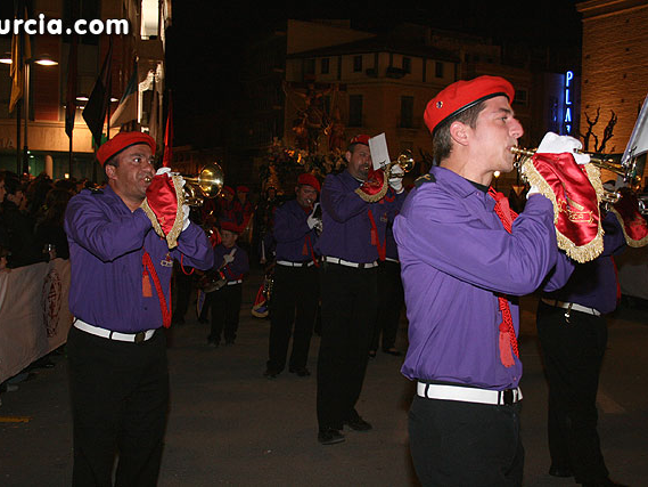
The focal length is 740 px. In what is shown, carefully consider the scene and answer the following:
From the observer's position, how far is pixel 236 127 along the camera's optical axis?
238 ft

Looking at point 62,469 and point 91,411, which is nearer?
point 91,411

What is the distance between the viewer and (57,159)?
33504mm

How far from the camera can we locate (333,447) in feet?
20.2

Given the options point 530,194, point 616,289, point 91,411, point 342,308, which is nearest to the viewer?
point 530,194

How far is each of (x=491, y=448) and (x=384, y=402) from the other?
4829mm

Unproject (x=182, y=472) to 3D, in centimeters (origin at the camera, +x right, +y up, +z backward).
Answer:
(-106, -172, -558)

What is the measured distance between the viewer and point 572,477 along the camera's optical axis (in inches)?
216

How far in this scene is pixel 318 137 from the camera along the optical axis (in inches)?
608

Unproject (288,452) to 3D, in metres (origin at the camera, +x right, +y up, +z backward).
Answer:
(-0.29, -1.69, -6.03)

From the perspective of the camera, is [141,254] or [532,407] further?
[532,407]

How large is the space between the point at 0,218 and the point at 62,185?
2397mm

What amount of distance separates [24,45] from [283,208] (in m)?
11.0

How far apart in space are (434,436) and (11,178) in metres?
8.49

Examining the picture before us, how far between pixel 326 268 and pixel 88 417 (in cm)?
300

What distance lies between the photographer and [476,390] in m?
2.80

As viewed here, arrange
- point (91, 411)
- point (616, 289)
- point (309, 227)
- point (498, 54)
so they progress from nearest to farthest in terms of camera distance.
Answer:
point (91, 411) < point (616, 289) < point (309, 227) < point (498, 54)

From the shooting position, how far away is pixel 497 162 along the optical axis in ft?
9.26

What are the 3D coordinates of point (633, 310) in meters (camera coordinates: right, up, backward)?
(5.79, -1.26, -13.93)

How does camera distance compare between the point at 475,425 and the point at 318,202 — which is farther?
the point at 318,202

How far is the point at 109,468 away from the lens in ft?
13.2

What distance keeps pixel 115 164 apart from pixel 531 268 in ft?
9.18

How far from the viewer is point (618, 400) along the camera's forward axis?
7608mm
